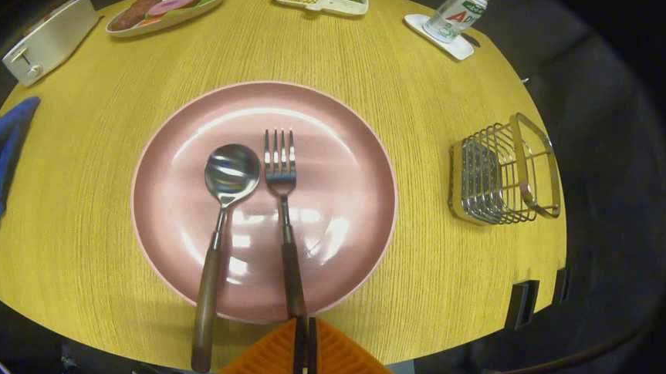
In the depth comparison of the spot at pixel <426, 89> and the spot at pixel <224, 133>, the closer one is the spot at pixel <224, 133>.
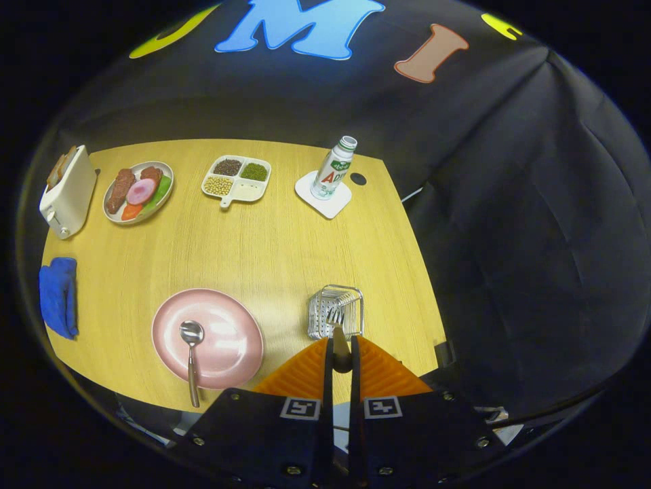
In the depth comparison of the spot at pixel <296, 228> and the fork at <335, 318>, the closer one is the fork at <335, 318>.
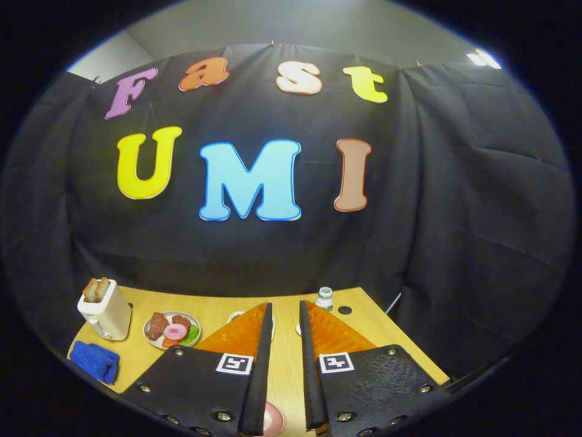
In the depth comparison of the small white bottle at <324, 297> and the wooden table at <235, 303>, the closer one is the small white bottle.
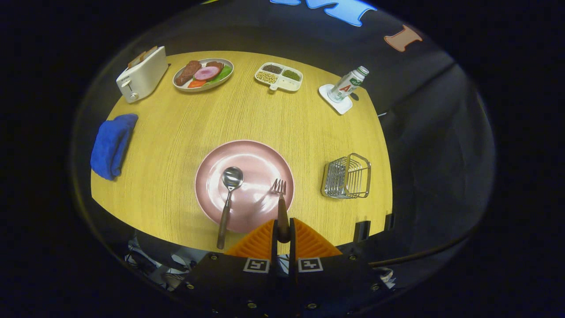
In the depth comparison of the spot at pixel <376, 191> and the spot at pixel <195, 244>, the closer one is the spot at pixel <195, 244>.
